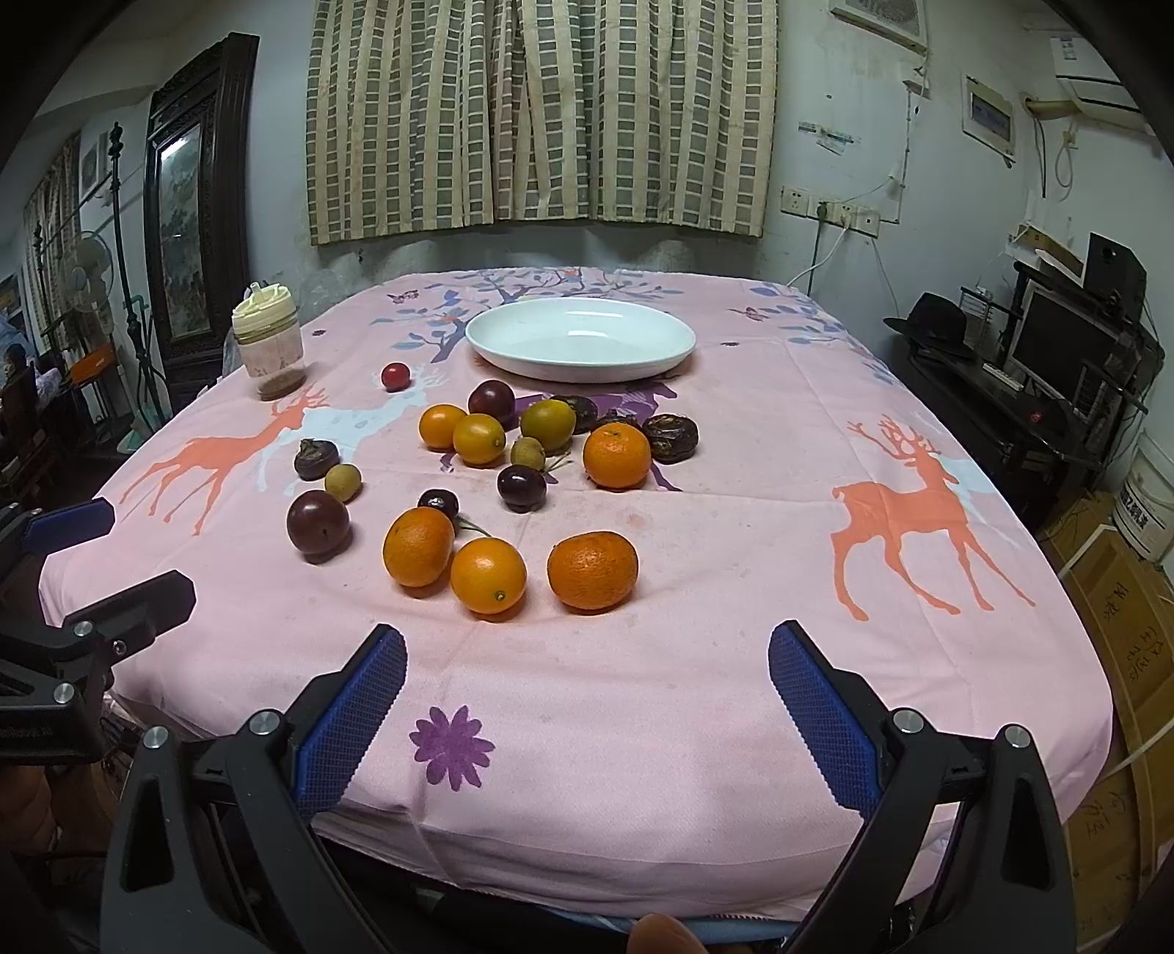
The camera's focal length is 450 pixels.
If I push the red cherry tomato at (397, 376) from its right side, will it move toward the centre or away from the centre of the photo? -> Away from the centre.
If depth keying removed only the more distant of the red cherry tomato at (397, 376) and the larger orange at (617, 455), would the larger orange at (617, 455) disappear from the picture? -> No.
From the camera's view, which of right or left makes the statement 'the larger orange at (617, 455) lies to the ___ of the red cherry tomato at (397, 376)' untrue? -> Left.
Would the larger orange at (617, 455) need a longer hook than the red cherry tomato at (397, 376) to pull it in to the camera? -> No.
